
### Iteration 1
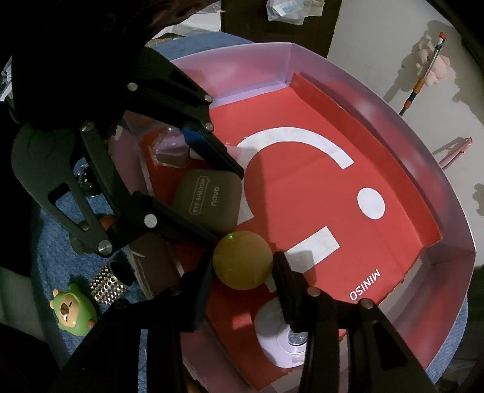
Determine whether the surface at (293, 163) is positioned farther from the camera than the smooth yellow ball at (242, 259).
yes
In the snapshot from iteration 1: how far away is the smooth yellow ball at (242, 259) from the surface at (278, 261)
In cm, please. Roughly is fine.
2

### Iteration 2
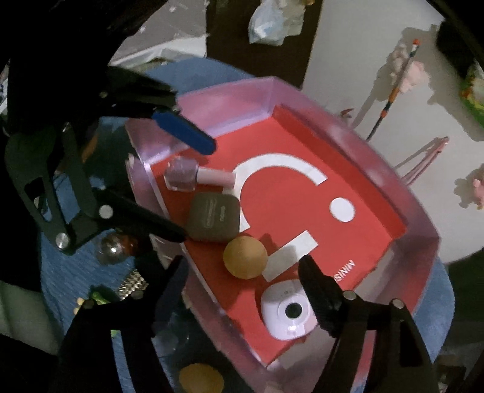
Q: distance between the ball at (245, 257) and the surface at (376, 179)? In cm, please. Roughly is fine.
17
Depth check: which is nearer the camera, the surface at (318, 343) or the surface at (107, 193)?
surface at (107, 193)

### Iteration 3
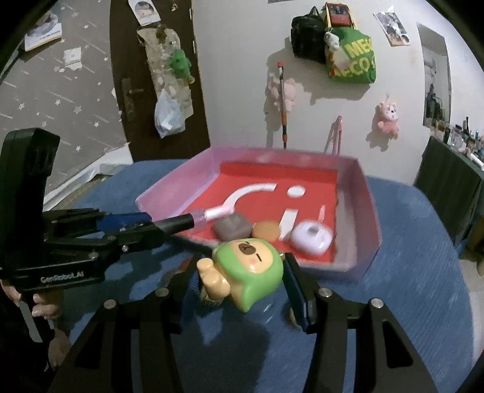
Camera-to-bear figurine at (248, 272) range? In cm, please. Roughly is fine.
9
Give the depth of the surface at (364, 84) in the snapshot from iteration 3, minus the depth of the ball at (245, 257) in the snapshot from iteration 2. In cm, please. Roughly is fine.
66
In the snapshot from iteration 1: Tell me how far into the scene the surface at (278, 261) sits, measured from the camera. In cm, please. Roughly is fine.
11
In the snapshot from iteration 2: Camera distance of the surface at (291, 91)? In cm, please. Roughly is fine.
21
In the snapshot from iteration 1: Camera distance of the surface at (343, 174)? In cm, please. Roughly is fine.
16
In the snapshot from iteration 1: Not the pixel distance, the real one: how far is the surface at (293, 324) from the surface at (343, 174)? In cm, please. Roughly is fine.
14
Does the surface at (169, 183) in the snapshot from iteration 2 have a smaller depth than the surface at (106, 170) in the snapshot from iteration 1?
no
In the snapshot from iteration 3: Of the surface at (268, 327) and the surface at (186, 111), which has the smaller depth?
surface at (268, 327)
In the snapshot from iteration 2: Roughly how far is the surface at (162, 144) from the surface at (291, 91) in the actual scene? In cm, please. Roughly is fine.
19
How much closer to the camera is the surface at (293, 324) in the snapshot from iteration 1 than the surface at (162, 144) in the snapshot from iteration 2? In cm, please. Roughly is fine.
15
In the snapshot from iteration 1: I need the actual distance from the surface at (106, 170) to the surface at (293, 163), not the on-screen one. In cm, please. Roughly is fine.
14
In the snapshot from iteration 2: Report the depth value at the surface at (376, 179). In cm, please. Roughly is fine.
17
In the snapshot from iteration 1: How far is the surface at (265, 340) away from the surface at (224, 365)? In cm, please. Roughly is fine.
4
